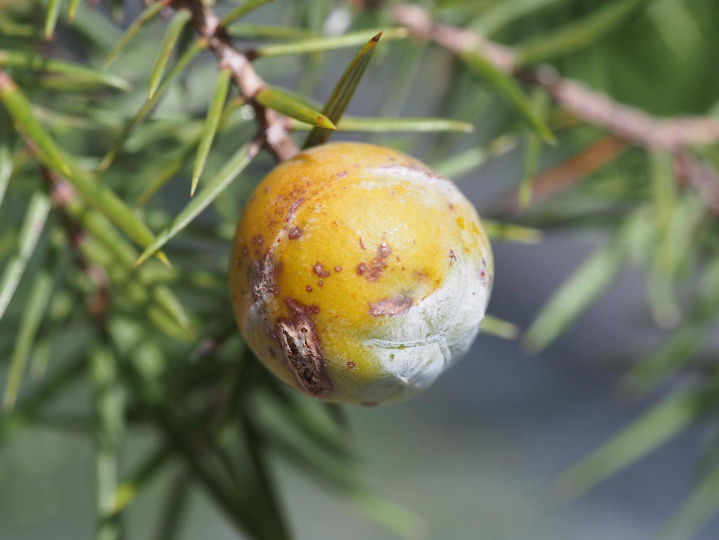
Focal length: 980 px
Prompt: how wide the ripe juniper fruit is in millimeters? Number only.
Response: 11

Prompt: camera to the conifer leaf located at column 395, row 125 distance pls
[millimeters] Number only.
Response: 50

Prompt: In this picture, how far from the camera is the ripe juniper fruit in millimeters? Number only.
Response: 41

